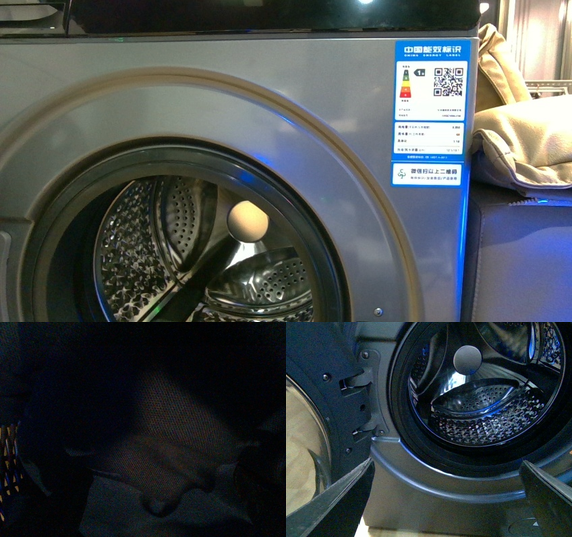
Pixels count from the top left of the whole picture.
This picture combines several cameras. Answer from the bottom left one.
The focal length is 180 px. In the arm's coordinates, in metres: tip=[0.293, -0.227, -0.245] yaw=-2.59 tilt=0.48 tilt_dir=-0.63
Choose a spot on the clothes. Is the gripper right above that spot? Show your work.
Clothes: at (170, 425)
Going straight down, the gripper lands at: (157, 471)
Error right in the image ≈ 0.007 m
Error up in the image ≈ 0.027 m
Image right, in the arm's axes = (cos(yaw), sin(yaw)) = (cos(-2.59), sin(-2.59)) = (-0.852, -0.524)
Image up, in the arm's axes = (-sin(yaw), cos(yaw)) = (0.524, -0.852)
Move = error right · image right + error up · image up = 0.007 · (-0.852, -0.524) + 0.027 · (0.524, -0.852) = (0.008, -0.027) m
Goal = tip + move = (0.293, -0.227) + (0.008, -0.027) = (0.301, -0.254) m
Length of the move = √(0.008² + (-0.027)²) = 0.028 m
Lined up (within 0.02 m)? 0.028 ≥ 0.02, so no
